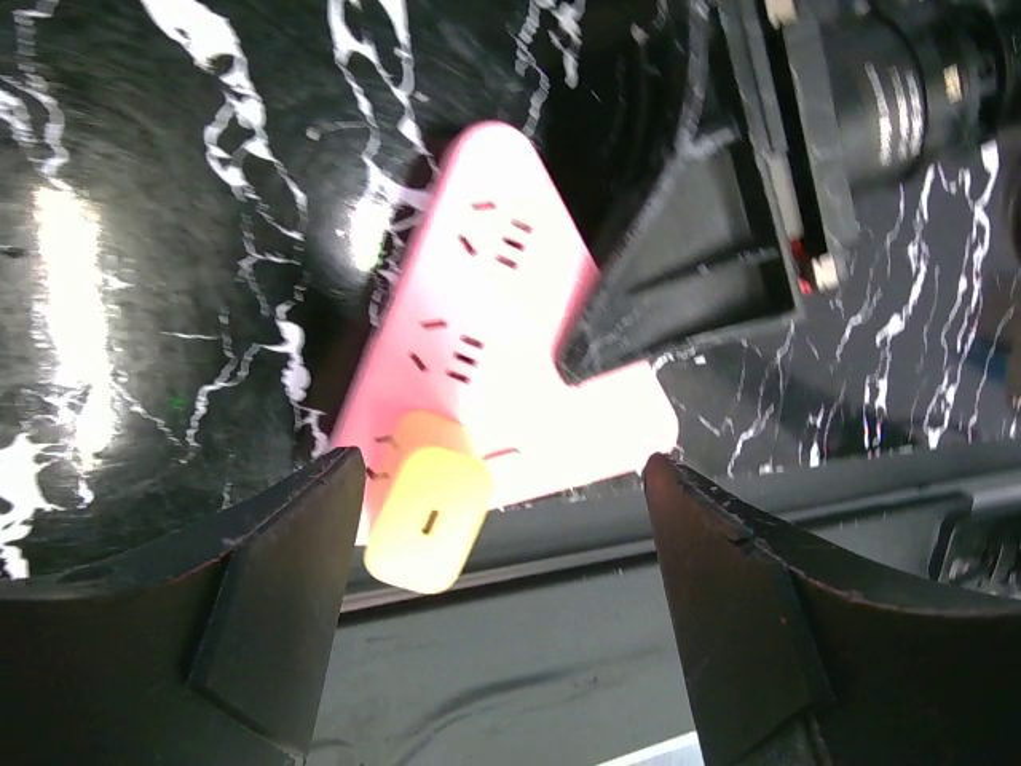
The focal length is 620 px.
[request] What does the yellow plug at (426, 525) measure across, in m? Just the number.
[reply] 0.03
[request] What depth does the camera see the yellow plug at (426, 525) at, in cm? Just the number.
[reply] 17
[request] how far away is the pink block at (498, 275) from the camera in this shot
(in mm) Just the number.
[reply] 208
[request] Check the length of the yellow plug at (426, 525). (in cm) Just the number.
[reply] 5
